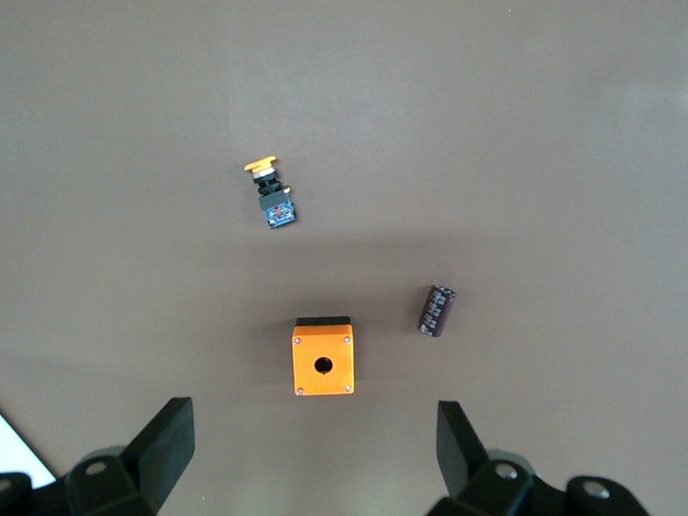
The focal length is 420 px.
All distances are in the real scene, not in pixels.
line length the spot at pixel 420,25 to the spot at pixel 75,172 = 0.44 m.
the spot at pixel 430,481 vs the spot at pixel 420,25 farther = The spot at pixel 430,481.
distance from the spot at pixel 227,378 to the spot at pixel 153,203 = 0.25 m.
